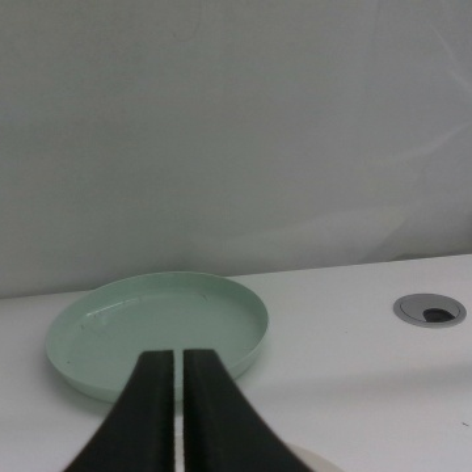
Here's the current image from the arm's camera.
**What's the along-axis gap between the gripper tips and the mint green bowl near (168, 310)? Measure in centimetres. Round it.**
Approx. 39 cm.

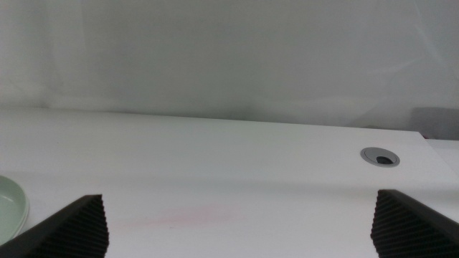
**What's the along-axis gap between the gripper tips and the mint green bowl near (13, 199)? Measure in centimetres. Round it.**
Approx. 22 cm.

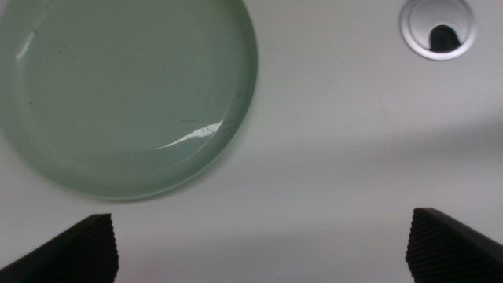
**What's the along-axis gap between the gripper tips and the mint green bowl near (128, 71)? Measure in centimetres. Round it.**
Approx. 16 cm.

